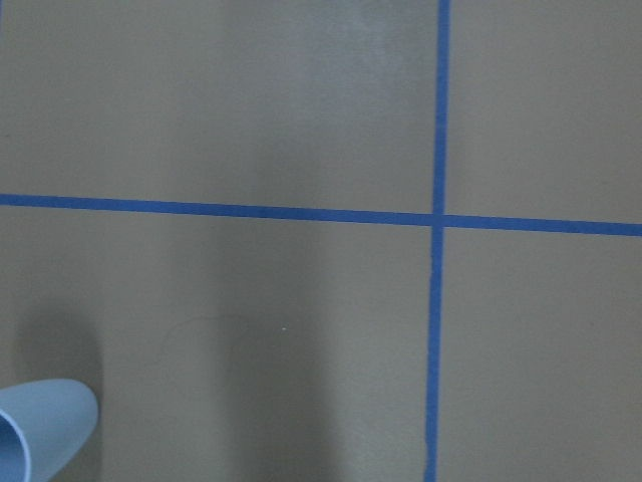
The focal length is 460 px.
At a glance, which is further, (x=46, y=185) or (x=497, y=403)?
(x=46, y=185)

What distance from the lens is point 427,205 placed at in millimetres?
389

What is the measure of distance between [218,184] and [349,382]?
7.96 inches

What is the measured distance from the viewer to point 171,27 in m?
0.406

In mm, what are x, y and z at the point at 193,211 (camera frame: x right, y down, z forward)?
(-111, -24, 401)

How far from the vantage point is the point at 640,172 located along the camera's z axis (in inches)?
14.93

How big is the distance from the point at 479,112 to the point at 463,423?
258 mm

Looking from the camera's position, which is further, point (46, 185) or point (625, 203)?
point (46, 185)

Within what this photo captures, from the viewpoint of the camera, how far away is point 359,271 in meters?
0.391

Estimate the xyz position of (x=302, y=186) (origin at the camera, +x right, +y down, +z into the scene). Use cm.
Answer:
(-1.6, -4.5, 39.6)

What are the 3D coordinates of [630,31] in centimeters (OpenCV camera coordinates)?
(25.7, -17.3, 38.3)

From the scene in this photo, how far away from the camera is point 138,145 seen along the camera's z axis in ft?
1.329

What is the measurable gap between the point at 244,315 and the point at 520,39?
329 mm

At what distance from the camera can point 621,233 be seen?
0.379 m

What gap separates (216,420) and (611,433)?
1.072 ft

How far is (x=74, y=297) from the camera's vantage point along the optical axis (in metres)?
0.405

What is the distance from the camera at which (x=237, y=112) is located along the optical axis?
1.314 feet

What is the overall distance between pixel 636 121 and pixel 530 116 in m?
0.086

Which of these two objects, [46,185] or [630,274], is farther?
[46,185]

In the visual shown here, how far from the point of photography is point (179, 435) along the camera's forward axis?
397 mm

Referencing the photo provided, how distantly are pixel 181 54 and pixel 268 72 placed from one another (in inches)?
3.12
